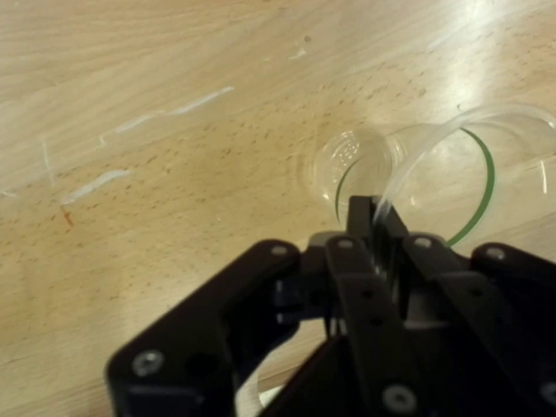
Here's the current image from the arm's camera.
Checking: how far is the point at (356, 138) from my camera right now? 23.3cm
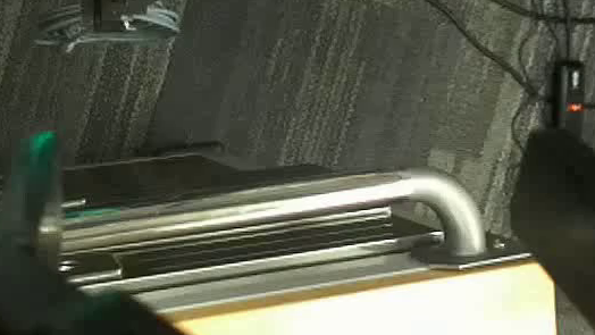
Checking: how far is the point at (547, 45) from my camera right now? 170.3cm
